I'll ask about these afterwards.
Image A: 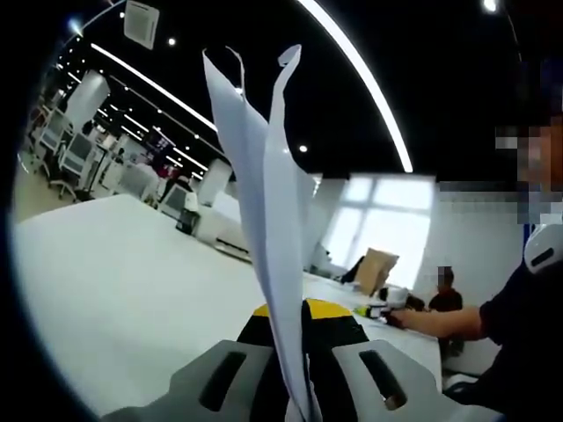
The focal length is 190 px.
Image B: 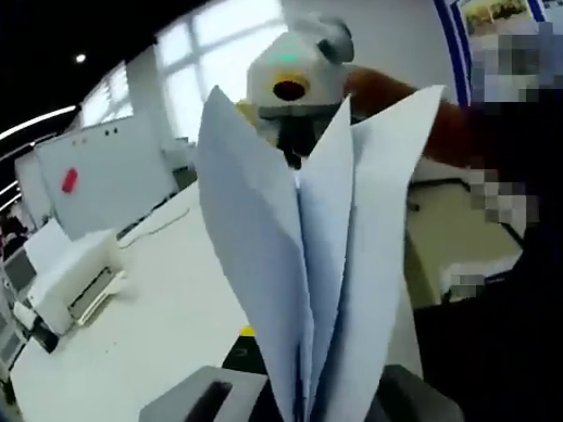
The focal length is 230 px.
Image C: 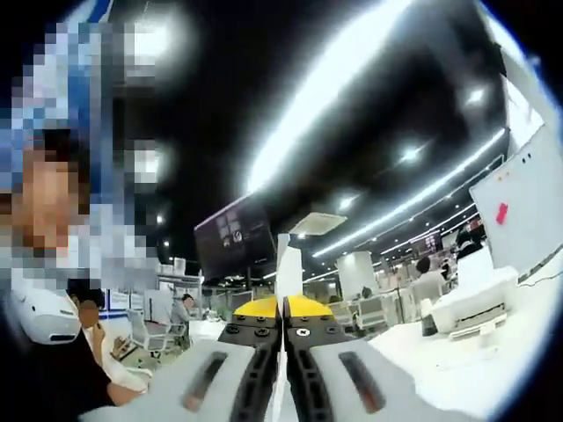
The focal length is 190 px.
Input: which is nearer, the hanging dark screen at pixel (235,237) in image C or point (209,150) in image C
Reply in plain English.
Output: The hanging dark screen at pixel (235,237) in image C, by the look of it.
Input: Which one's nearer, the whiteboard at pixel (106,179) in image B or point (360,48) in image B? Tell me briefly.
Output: Looks like the whiteboard at pixel (106,179) in image B.
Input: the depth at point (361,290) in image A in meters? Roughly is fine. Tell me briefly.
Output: Depth: 1.6 meters.
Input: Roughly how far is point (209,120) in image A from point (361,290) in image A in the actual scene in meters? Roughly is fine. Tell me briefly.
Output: Around 4.2 meters.
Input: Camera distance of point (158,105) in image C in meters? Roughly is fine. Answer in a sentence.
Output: Point (158,105) in image C sits about 1.5 meters away.
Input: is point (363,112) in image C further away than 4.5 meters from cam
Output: nope
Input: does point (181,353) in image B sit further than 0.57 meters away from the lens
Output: nope
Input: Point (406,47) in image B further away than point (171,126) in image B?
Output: nope
